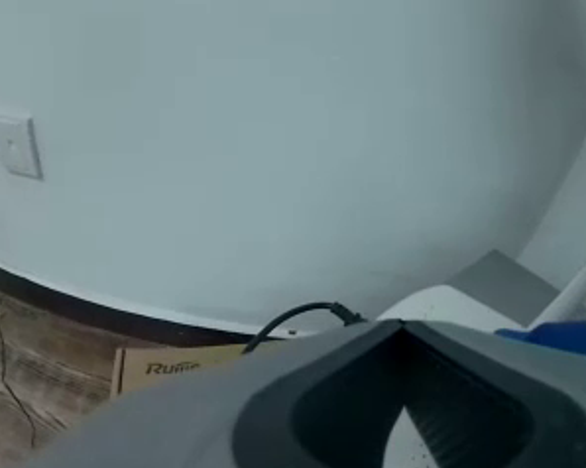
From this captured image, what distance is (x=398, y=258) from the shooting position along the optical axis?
44.4cm

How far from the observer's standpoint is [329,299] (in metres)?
0.507

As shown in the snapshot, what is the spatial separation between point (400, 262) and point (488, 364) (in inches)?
15.68

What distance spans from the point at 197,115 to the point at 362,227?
0.839 feet

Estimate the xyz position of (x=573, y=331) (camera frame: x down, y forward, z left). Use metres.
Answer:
(0.055, 0.099, -0.124)

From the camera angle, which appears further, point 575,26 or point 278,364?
point 575,26

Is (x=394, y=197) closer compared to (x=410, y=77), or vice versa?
(x=410, y=77)

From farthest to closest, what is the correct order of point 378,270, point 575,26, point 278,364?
point 378,270 → point 575,26 → point 278,364

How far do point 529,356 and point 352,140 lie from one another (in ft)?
1.013

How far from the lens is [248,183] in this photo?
38.6cm

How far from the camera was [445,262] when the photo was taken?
447 millimetres

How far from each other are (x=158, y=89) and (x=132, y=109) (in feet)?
0.144

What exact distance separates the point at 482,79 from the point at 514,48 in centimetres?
5.7

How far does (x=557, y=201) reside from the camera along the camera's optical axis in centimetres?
35.0

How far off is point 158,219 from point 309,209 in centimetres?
21.4

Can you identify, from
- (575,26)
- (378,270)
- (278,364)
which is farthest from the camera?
(378,270)

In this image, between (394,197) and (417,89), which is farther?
(394,197)

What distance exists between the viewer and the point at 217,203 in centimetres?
40.8

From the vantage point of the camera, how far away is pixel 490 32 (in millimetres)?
230

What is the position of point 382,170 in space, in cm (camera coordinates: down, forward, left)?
(-7.9, 35.5, -11.0)

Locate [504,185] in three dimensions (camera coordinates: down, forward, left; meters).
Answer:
(-0.061, 0.351, -0.301)

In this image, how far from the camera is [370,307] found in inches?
20.36

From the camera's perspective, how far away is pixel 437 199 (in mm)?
375
